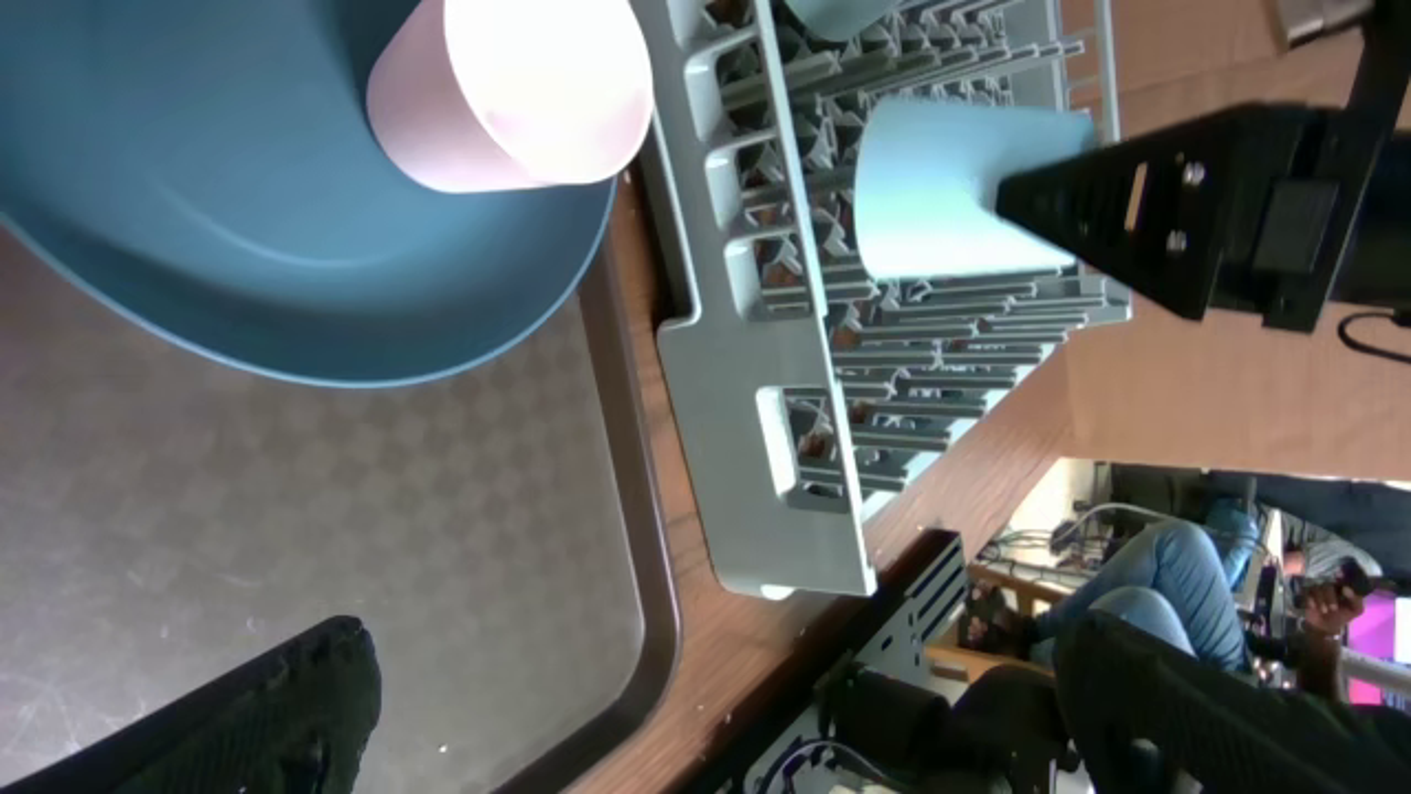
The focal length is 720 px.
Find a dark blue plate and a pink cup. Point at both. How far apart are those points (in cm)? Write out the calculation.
Dark blue plate: pixel (208, 195), depth ≈ 22.7 cm
Pink cup: pixel (512, 80), depth ≈ 21.2 cm
Gap across the image ≈ 10.6 cm
Depth gap = 22.7 - 21.2 = 1.5 cm
Total distance = √(gap across the image² + depth gap²) = √(10.6² + 1.5²) = 10.7 cm
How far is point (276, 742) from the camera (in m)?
0.08
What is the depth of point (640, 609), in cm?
36.8
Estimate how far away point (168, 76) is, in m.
0.22
